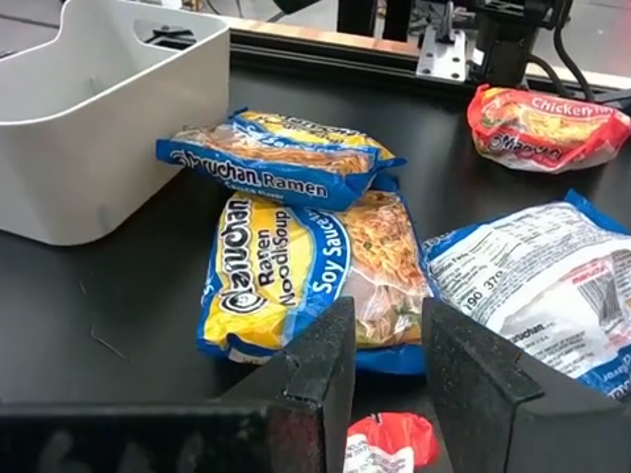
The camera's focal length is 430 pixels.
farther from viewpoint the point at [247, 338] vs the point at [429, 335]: point at [247, 338]
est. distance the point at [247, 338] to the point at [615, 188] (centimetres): 31.3
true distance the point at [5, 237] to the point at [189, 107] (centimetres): 13.4
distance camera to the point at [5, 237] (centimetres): 25.9
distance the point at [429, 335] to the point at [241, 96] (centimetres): 36.7
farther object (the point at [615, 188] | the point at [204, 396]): point at [615, 188]
